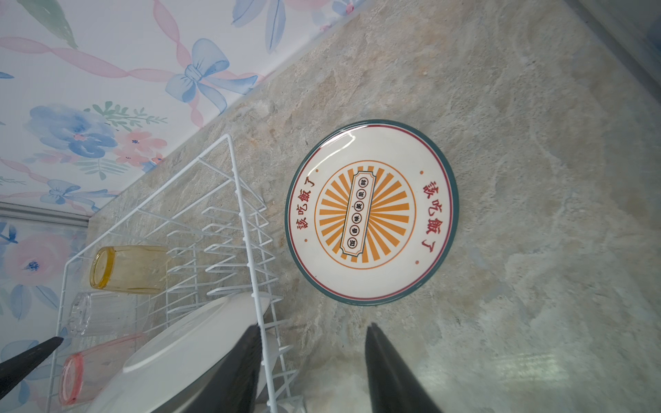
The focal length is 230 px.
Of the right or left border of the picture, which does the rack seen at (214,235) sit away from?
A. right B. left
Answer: A.
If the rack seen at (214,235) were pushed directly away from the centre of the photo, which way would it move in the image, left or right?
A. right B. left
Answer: B.
